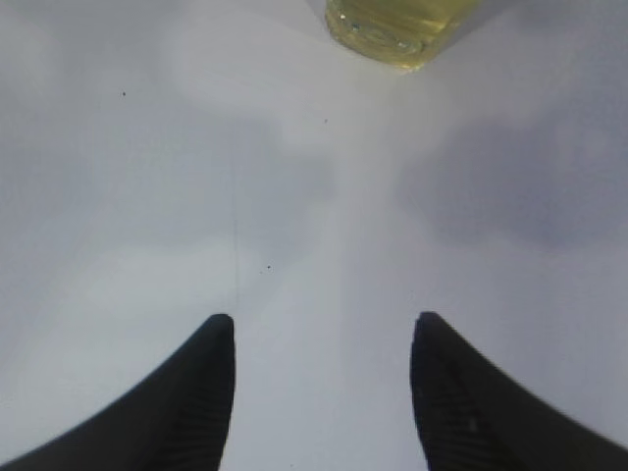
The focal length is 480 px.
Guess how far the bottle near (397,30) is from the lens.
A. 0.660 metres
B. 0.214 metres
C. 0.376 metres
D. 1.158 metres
B. 0.214 metres
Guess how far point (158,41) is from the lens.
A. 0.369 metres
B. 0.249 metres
B. 0.249 metres
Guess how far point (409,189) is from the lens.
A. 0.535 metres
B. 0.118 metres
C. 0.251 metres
C. 0.251 metres
